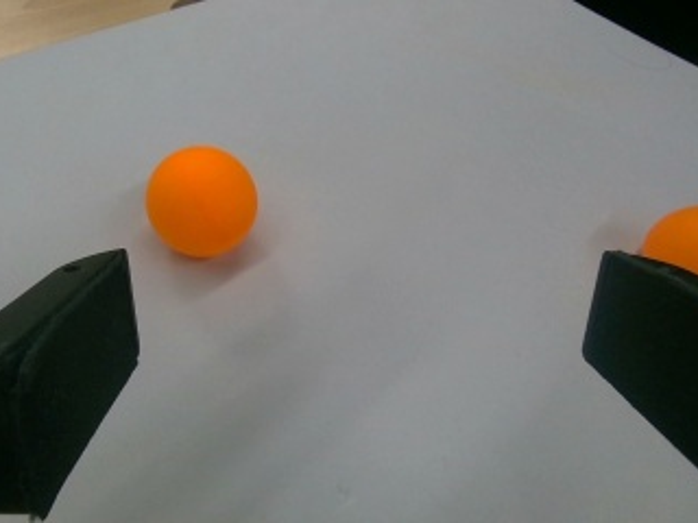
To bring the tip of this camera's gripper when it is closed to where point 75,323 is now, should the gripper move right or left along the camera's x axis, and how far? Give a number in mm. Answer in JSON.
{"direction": "left", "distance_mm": 43}

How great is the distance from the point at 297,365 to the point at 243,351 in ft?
0.064

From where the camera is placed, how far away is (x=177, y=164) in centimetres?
15.9

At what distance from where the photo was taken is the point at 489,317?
0.642ft

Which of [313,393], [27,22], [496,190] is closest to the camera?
[313,393]

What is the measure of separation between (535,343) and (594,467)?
0.154 ft

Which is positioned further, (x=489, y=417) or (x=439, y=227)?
(x=439, y=227)

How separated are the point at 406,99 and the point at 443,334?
145 mm

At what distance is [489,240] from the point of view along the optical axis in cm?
22.0

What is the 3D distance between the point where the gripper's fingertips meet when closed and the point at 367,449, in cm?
7.3

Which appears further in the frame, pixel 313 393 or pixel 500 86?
pixel 500 86

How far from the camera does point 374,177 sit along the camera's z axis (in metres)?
0.227

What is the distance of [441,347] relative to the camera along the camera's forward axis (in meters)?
0.183

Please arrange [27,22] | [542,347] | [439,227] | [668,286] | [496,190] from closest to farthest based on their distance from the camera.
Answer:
[668,286] < [542,347] < [439,227] < [496,190] < [27,22]

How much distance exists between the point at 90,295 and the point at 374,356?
11.6cm

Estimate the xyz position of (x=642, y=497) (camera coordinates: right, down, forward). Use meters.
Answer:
(0.099, 0.080, 0.168)

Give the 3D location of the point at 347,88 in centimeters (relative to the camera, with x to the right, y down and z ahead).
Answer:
(-0.1, -9.6, 26.3)

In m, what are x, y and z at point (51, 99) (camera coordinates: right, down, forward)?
(-0.140, -0.077, 0.211)

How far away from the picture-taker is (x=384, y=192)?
0.223m

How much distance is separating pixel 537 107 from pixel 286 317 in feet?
0.691

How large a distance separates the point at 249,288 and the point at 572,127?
0.218m

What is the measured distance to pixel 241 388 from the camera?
15.6 cm

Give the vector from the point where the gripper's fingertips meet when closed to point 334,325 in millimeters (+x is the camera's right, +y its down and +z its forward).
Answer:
(-6, 22, 66)

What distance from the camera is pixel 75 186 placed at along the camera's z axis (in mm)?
187

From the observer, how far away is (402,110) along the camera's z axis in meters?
0.262

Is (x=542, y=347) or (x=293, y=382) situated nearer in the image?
(x=293, y=382)

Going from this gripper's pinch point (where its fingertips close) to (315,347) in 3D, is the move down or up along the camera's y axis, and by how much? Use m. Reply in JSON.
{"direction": "down", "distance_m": 0.029}
